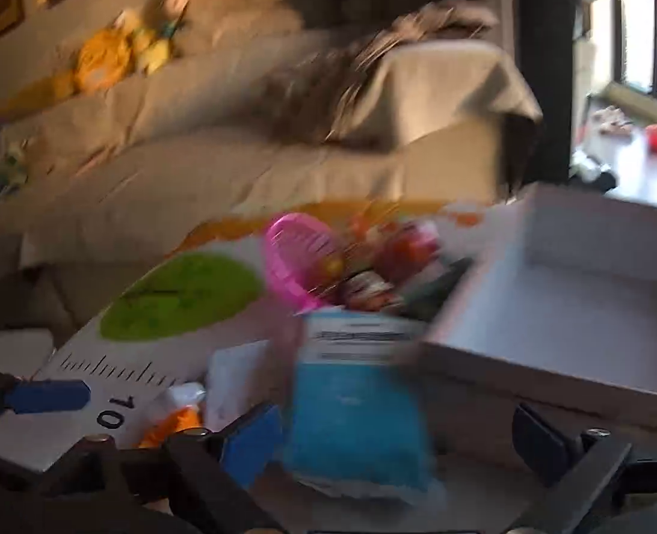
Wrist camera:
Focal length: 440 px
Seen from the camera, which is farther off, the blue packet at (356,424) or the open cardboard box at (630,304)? The open cardboard box is farther.
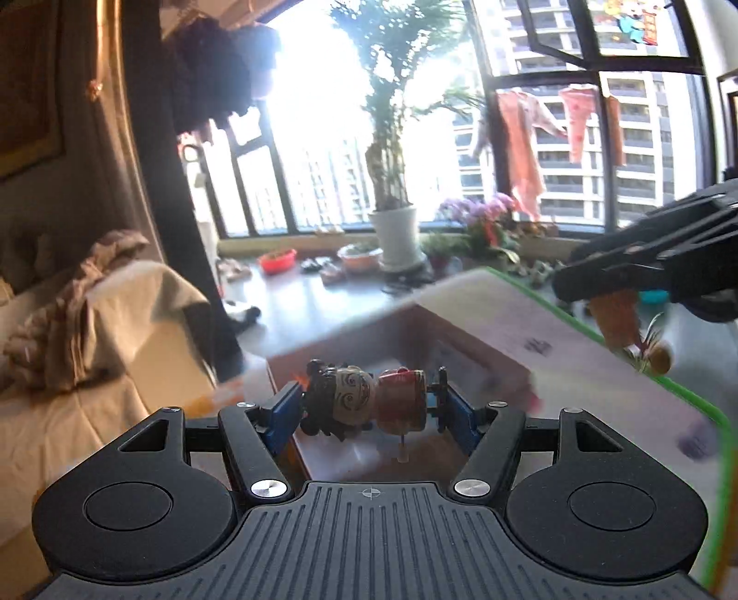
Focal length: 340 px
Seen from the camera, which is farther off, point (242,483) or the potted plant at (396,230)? The potted plant at (396,230) is farther.
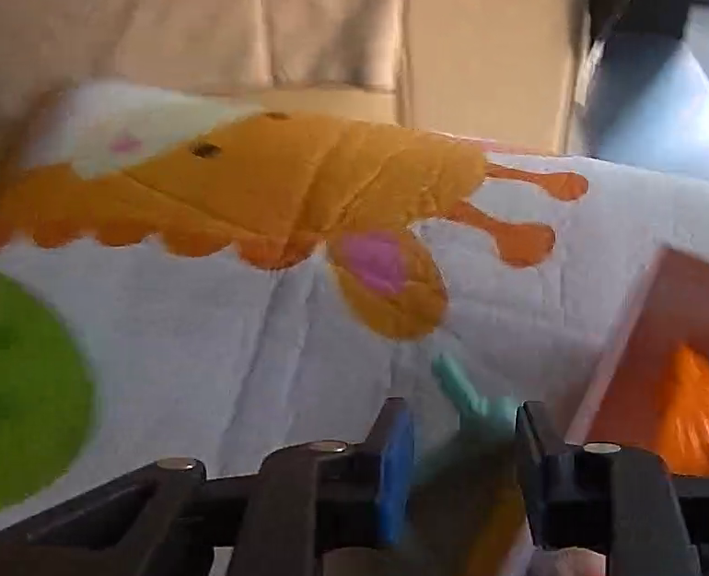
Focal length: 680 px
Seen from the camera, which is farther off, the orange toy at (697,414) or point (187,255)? Point (187,255) is farther.
